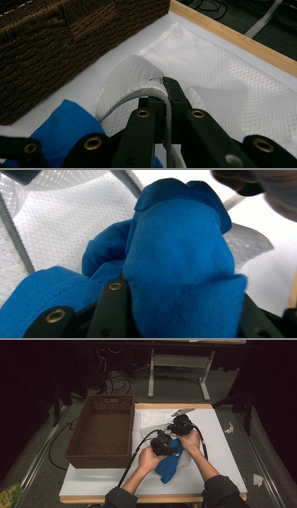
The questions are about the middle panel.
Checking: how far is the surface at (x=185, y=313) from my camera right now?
~6.1 centimetres

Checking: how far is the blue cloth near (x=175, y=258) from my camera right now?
~7.5 centimetres

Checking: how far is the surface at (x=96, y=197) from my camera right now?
~23.2 centimetres

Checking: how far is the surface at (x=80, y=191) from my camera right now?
~23.1 centimetres

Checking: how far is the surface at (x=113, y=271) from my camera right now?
~12.4 centimetres

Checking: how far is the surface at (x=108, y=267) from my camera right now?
~12.9 centimetres

